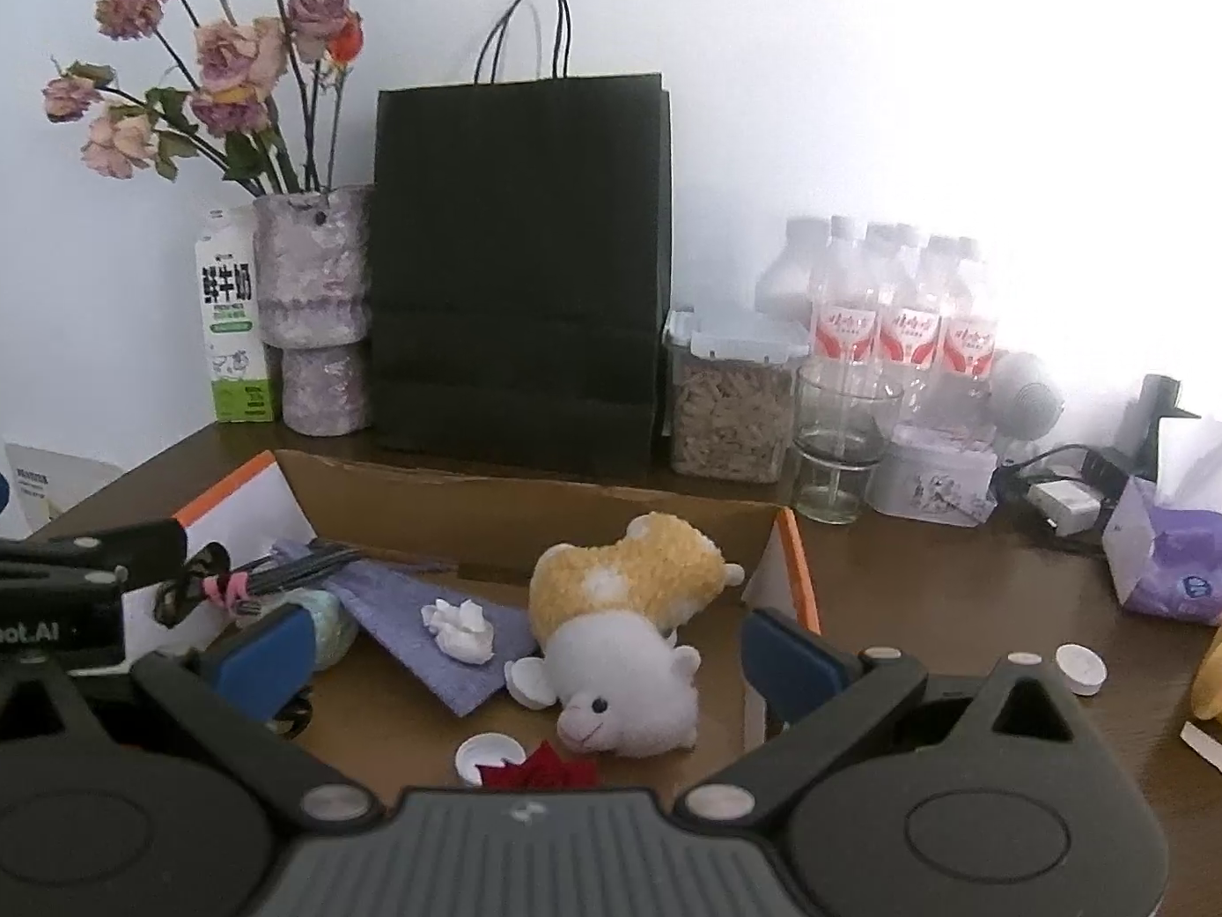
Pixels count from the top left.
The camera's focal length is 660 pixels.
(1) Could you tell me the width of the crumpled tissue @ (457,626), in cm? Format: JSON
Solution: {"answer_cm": 2.8}
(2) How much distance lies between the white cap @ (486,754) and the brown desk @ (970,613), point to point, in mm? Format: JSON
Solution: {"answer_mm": 325}
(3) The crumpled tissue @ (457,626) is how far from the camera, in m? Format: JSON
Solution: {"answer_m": 0.323}
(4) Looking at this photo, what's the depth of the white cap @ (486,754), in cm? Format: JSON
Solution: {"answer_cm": 26.8}
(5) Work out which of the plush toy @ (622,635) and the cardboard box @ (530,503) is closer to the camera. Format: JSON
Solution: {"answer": "plush toy"}
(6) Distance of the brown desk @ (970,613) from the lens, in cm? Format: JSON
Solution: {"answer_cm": 35.5}
